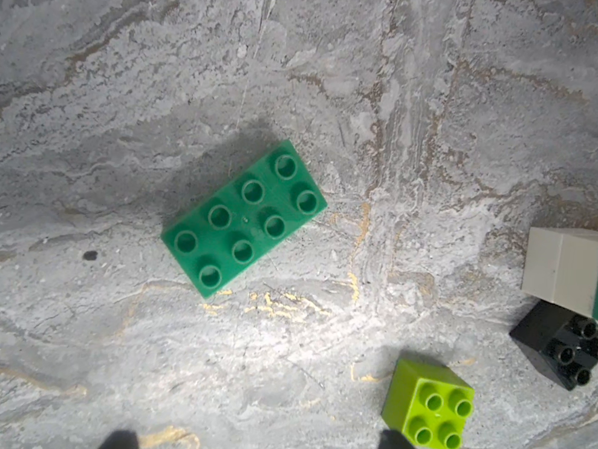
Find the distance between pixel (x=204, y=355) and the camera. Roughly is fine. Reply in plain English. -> I'd estimate 19cm.
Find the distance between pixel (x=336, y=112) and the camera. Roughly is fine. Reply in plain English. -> I'd estimate 19cm.
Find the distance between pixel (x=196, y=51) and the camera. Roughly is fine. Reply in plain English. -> I'd estimate 17cm.
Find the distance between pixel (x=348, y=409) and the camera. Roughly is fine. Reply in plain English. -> I'd estimate 21cm.
